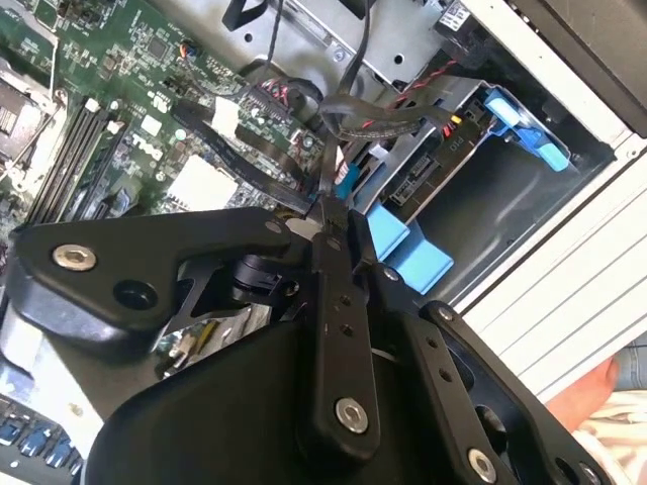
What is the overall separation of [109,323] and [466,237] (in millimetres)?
216

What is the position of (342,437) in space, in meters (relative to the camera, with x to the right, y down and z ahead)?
(0.003, 0.030, 0.060)

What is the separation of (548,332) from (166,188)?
40.7cm

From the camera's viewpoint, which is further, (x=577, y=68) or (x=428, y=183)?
(x=428, y=183)

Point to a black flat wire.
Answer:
[329,167]

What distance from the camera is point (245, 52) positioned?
0.303m

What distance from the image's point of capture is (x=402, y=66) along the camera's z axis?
22.2 cm

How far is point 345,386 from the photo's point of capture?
0.070 metres

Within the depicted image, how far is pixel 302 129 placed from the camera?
314 mm

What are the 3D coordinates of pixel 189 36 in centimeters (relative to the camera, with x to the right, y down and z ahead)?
(-9.8, -15.1, 29.1)

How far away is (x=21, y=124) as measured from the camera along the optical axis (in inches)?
12.45

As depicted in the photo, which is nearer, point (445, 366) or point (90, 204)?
point (445, 366)

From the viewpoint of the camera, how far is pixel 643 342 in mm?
647

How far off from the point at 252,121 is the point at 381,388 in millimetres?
271

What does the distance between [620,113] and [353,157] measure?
0.480ft

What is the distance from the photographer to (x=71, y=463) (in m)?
0.312

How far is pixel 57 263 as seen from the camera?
6.6 cm

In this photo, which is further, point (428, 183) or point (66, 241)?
point (428, 183)
